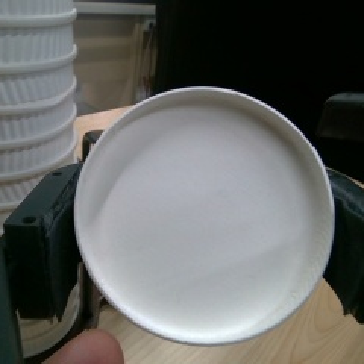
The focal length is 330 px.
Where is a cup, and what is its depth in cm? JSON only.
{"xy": [203, 212], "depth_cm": 8.7}
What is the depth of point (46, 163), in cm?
15.1
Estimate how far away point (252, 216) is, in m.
0.087
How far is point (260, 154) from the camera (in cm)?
8.9
